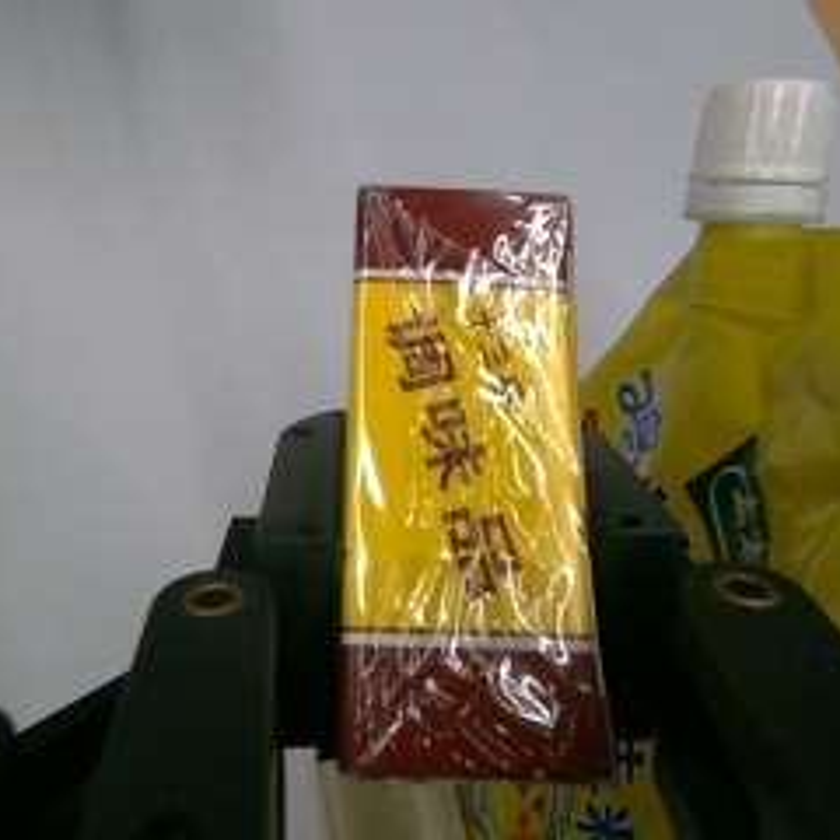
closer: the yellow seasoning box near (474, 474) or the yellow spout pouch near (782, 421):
yellow seasoning box
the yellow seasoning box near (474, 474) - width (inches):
1.0
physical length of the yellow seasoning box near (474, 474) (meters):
0.064
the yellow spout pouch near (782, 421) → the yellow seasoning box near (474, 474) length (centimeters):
5.9
